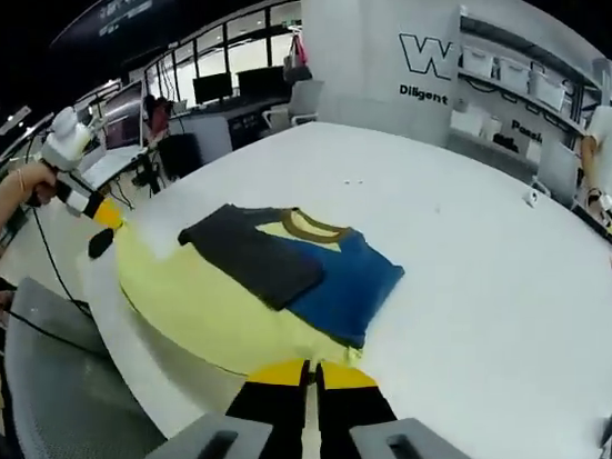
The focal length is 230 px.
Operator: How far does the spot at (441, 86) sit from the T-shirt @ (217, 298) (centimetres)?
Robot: 271.4 centimetres
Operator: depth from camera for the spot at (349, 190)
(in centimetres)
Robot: 53.3 centimetres
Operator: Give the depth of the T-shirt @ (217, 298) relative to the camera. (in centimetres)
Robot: 28.8 centimetres
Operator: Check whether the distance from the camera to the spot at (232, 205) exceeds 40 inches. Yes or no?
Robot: no
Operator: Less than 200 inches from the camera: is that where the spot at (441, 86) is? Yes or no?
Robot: yes
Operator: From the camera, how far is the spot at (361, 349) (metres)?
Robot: 0.241 metres
